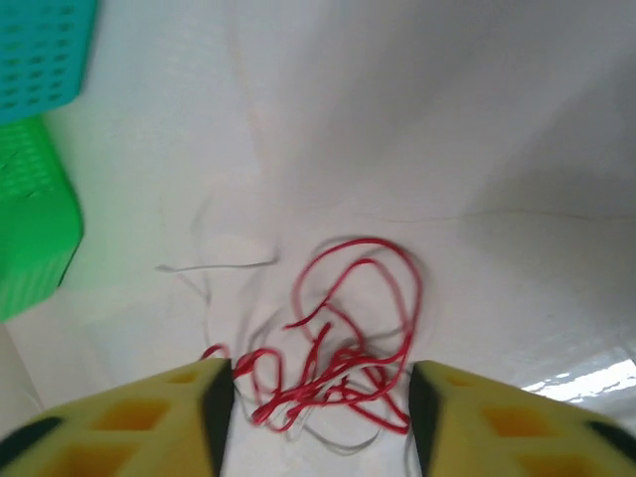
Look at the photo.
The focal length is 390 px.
[request] After a pan to centre the green basket at (x=41, y=218) that stops halfway, on which side of centre does the green basket at (x=41, y=218) remain, left or right?
[reply] left
[request] To centre the teal basket at (x=45, y=34) in a zoomed-in view, which direction should the view window pan, right or left?
[reply] left
